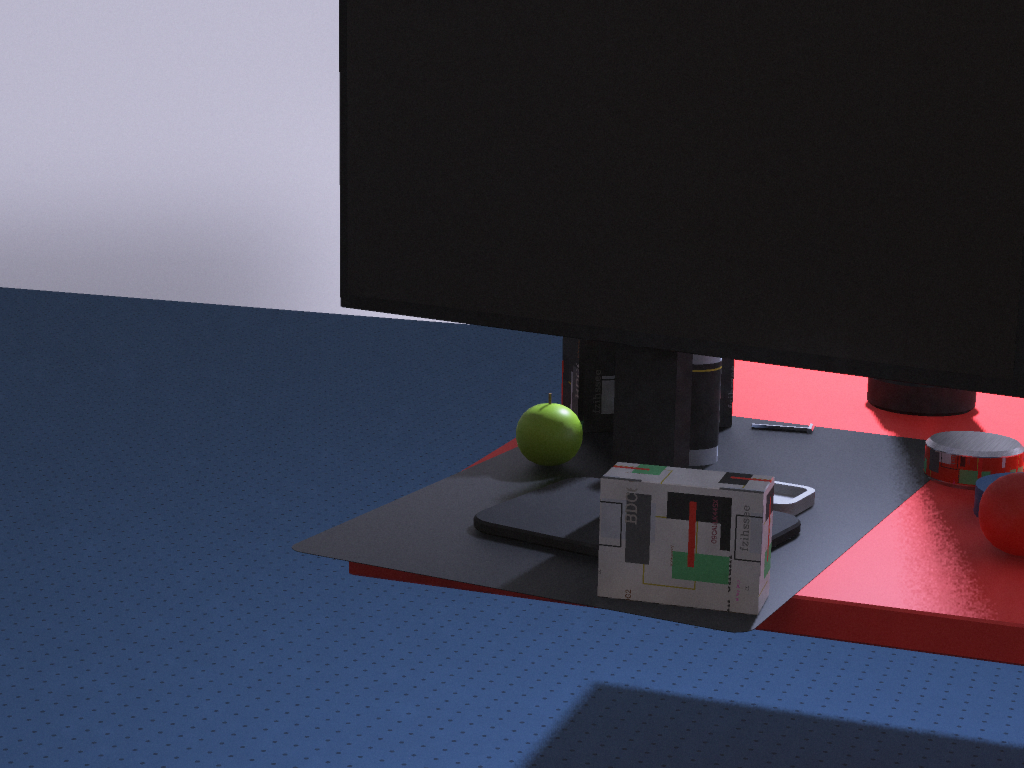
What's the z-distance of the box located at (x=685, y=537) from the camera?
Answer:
1.17 metres
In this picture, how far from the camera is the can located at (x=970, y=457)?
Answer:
1.48 metres
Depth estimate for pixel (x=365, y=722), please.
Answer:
2.73 metres
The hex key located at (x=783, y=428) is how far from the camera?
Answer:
1.70 metres
